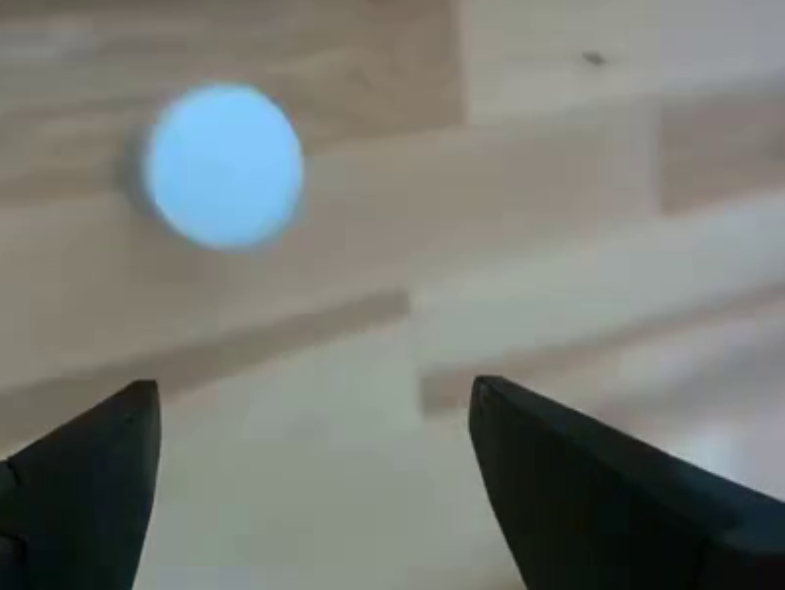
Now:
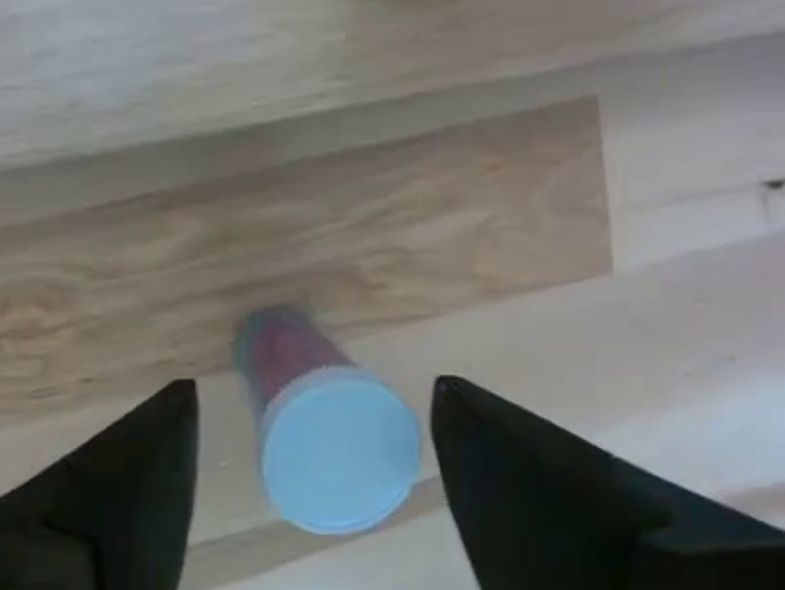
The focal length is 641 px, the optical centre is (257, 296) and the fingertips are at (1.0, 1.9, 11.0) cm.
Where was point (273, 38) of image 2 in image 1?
out of view
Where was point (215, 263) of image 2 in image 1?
[100, 73]
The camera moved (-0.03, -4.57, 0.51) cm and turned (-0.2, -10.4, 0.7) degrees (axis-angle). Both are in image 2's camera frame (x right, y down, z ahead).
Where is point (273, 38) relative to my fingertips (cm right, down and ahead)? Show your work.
Same point in image 1: out of view, so can't triangulate
Estimated depth ≈ 10.2 cm
Right of the camera = (x − centre x) × depth ÷ focal length = (273 − 257) × 10.2 ÷ 641 = 0.3 cm
Down from the camera = (y − centre y) × depth ÷ focal length = (38 − 296) × 10.2 ÷ 641 = -4.1 cm
Offset = (right, down, depth) − fingertips = (0.3, -4.1, 10.2) − (1.0, 1.9, 11.0) = (-0.7, -6.0, -0.8) cm
If I closed now, would that point be between the fingertips? no
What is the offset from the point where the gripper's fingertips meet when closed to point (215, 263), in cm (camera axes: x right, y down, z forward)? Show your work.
Same point in image 1: (100, 73)
Lens distortion: small
Without the rotation = (100, 73) rotated by (0.2, 10.4, -0.7) degrees = (217, 78)
Disparity in y = 78 − 263 = -185 px
Pixels from centre = 78 − 296 = -218 px
Depth = (focal length × move down − pixels from centre × move ahead) ÷ disparity = (641 × (-4.57) − (-218) × 0.51) ÷ (-185) = (-2929.37 − (-111.18)) ÷ (-185) = -2818.19 ÷ (-185) = 15.2 cm
Right of the camera = (x − centre x) × depth ÷ focal length = (215 − 257) × 15.2 ÷ 641 = -1.0 cm
Down from the camera = (y − centre y) × depth ÷ focal length = (263 − 296) × 15.2 ÷ 641 = -0.8 cm
Offset = (right, down, depth) − fingertips = (-1.0, -0.8, 15.2) − (1.0, 1.9, 11.0) = (-2.0, -2.7, 4.2) cm
If I closed now, would that point be between the fingertips? no
